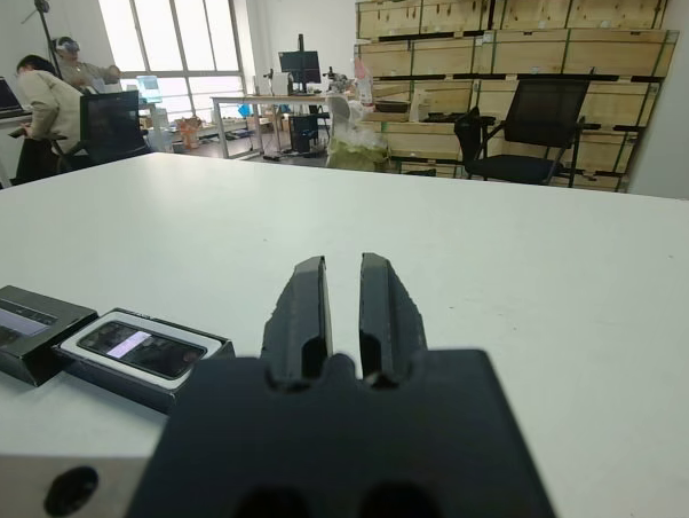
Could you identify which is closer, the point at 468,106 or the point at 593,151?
the point at 593,151

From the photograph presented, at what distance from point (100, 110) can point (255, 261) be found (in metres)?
2.418

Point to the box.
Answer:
(142, 348)

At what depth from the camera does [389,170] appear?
297.8 centimetres

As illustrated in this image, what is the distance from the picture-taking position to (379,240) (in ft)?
1.329

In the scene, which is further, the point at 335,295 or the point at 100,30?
the point at 100,30

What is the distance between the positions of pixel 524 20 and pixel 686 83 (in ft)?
3.744

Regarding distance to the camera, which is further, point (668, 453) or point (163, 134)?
point (163, 134)

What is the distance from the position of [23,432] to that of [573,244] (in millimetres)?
491

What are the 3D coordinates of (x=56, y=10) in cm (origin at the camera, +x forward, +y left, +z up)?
(320.0, 270.4, 233.1)

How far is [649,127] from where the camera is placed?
216.1cm

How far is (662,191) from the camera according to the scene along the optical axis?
2027 mm

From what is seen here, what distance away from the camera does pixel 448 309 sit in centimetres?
27.5

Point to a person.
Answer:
[46, 97]

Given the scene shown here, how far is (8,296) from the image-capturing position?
26.6 centimetres

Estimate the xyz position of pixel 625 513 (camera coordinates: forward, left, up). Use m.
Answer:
(0.136, -0.122, -0.111)

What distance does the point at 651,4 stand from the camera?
6.866 ft

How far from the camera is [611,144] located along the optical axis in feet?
7.605

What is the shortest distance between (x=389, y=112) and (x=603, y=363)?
10.430ft
